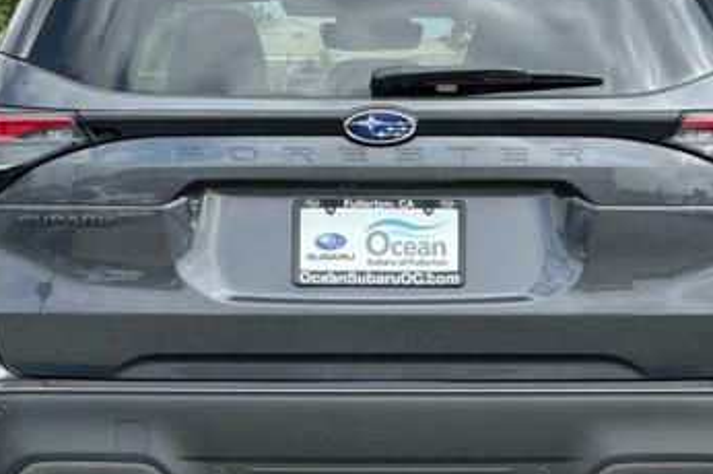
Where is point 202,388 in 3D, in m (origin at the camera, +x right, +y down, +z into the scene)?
(-0.29, 0.28, 4.00)

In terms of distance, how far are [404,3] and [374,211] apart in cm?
44

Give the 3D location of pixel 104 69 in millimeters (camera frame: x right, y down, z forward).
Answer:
(-488, -324, 4160)

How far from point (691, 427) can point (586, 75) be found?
706 mm

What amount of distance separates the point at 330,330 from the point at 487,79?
0.57m

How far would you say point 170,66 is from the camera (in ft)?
13.7

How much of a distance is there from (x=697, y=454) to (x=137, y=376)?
106 centimetres

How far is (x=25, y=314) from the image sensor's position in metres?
4.06

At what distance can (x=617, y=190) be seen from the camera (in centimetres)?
407

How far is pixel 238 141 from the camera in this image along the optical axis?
4078 mm

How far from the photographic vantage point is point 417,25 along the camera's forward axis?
420 cm

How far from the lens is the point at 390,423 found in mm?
3999

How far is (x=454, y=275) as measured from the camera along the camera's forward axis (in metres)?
4.05

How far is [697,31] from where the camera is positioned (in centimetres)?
423

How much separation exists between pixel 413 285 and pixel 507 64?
471 millimetres

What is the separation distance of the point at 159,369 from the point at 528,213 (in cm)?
76

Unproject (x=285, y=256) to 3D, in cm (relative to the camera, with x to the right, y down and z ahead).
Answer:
(-13, 4, 406)

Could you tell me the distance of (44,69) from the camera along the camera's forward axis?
4.16 m
